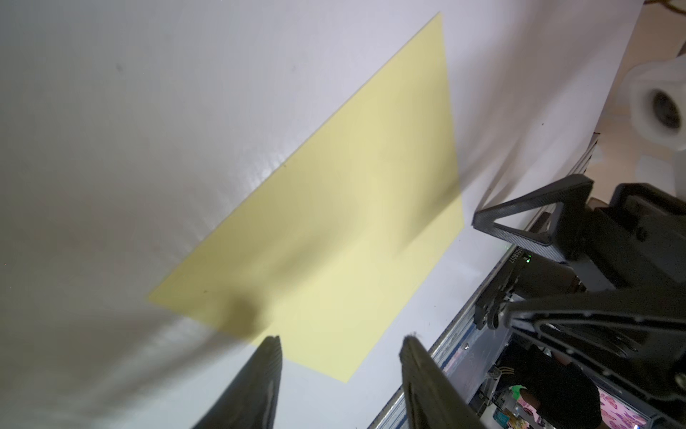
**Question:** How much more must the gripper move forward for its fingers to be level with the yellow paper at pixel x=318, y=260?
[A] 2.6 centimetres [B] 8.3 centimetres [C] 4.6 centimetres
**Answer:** [A]

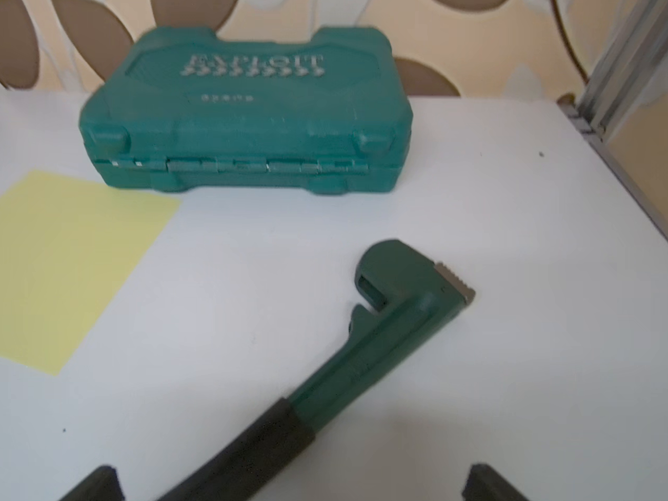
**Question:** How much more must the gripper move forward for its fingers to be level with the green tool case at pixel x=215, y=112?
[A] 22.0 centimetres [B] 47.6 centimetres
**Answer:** [A]

